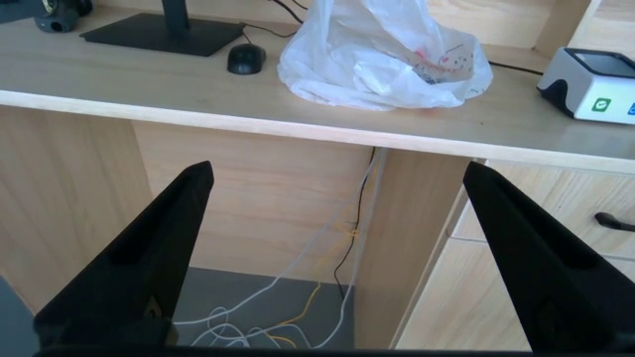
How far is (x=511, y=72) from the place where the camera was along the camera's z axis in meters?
0.518

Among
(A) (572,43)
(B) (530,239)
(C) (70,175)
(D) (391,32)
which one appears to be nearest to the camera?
(B) (530,239)

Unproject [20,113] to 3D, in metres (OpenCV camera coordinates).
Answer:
(-0.526, -0.125, 0.566)

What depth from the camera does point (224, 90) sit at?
1.332 feet

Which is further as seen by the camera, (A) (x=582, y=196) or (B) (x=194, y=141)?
(B) (x=194, y=141)

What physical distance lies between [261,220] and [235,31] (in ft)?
2.008

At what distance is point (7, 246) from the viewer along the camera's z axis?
576 mm

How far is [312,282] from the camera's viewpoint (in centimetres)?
117.4

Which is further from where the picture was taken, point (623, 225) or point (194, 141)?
point (194, 141)

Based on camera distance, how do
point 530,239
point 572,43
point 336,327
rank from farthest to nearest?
point 336,327 → point 572,43 → point 530,239

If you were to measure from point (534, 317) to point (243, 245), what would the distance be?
3.617 ft

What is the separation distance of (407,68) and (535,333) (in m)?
0.286

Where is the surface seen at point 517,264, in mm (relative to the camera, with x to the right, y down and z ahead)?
(59, 24, 93)

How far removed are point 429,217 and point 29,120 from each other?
0.722m

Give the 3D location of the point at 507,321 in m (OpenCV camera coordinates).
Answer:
(0.308, 0.222, 0.511)

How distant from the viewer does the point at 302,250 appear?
110.3 centimetres

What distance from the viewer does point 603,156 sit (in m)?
0.353

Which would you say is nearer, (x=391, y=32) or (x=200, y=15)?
(x=391, y=32)

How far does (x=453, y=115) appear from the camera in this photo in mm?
393

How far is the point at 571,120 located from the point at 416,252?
0.282 meters

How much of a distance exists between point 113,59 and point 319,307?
0.935 metres

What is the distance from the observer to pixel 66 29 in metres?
0.527

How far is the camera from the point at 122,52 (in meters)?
0.473
